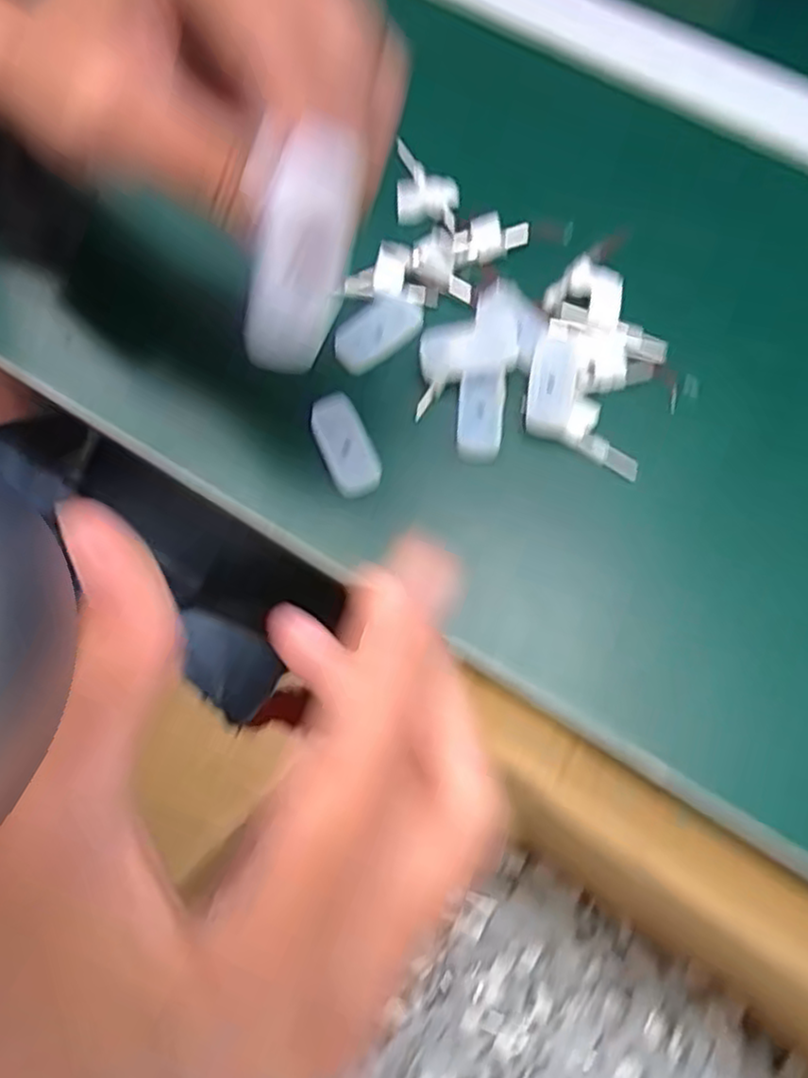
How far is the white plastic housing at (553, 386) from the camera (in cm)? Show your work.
Opposite edges: (561, 333), (543, 438)
Real size ≈ 4.8 cm
Size in pixels = √((561 − 543)² + (438 − 333)²) = 107 px
Focal length ≈ 730 px
Depth = focal length × real size / size in pixels = 730 × 4.8 / 107 = 32.7 cm
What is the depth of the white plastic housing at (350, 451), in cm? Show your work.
Opposite edges: (322, 398), (367, 493)
Real size ≈ 4.7 cm
Size in pixels = √((367 − 322)² + (493 − 398)²) = 105 px
Depth = focal length × real size / size in pixels = 730 × 4.7 / 105 = 32.7 cm
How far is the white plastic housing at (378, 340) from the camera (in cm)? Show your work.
Opposite edges: (339, 363), (418, 304)
Real size ≈ 4.7 cm
Size in pixels = √((418 − 339)² + (363 − 304)²) = 99 px
Depth = focal length × real size / size in pixels = 730 × 4.7 / 99 = 34.7 cm
